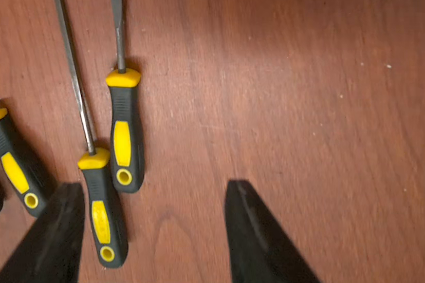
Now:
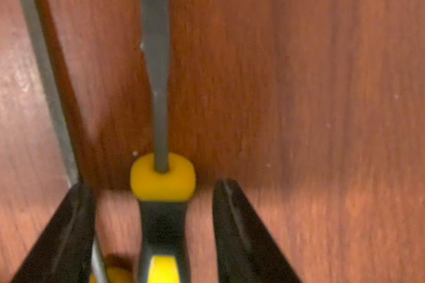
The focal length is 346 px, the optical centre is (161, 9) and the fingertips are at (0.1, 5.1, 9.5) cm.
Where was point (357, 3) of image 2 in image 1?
out of view
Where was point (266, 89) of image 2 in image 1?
[177, 32]
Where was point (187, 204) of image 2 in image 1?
[134, 89]
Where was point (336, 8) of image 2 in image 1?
out of view
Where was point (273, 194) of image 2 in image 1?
[188, 99]
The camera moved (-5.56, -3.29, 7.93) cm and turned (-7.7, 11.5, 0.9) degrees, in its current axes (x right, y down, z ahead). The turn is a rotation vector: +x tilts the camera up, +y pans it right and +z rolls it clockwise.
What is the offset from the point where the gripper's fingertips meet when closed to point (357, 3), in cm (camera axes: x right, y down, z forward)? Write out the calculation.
Same point in image 1: out of view, so can't triangulate
Estimated depth ≈ 8.7 cm
Right of the camera = (x − centre x) × depth / focal length = (357 − 161) × 8.7 / 346 = 4.9 cm
Down from the camera = (y − centre y) × depth / focal length = (3 − 9) × 8.7 / 346 = -0.2 cm
Offset = (right, down, depth) − fingertips = (4.9, -0.2, 8.7) − (0.1, 5.1, 9.5) = (4.8, -5.3, -0.8) cm
Is that point where the fingertips would close? no
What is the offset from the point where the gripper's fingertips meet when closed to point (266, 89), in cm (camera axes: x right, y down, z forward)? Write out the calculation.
Same point in image 1: (177, 32)
Lens distortion: small
Corrected for the turn = (177, 32) rotated by (7.7, -11.5, -0.9) degrees = (107, -14)
Shift in x = 107 − 266 = -159 px
Pixels from centre = 107 − 161 = -54 px
Depth = (focal length × move right − pixels from centre × move ahead) / shift = (346 × (-5.56) − (-54) × 7.93) / (-159) = (-1923.76 − (-428.22)) / (-159) = -1495.54 / (-159) = 9.4 cm
Right of the camera ≈ 2.9 cm
Down from the camera ≈ 2.0 cm
Offset = (right, down, depth) − fingertips = (2.9, 2.0, 9.4) − (0.1, 5.1, 9.5) = (2.8, -3.1, -0.1) cm
Is that point where the fingertips would close? no
